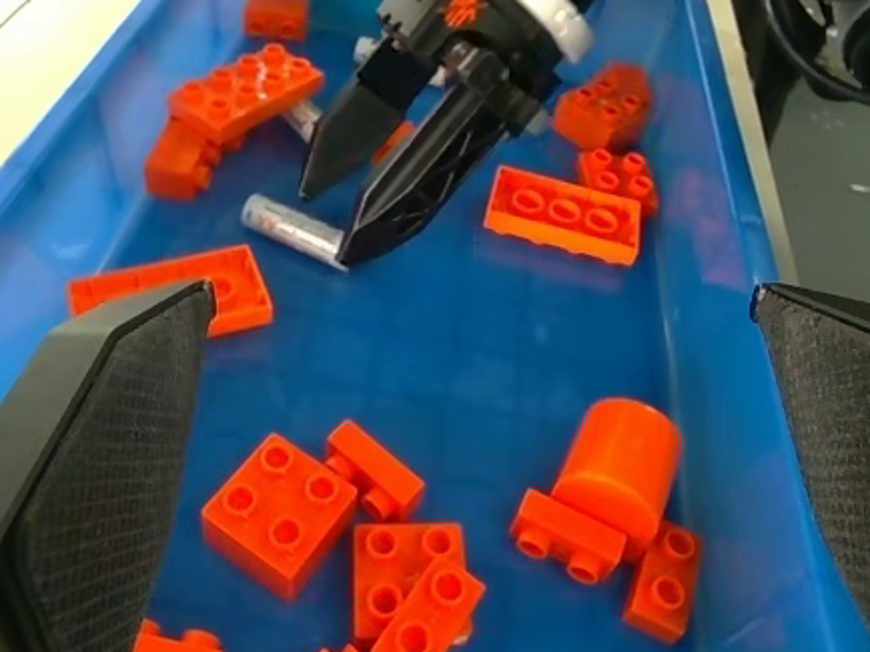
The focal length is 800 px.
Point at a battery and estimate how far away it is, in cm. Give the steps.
Location: (291, 229)
Opposite edges: (243, 206), (335, 248)
Size in pixels = sqrt((335 - 243)^2 + (248 - 206)^2) = 101 px
Physical size: about 3.9 cm
Depth = focal length * physical size / size in pixels = 800 * 3.9 / 101 = 30.9 cm
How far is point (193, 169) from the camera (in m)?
0.300
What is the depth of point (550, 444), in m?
0.254
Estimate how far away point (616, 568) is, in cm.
22.7
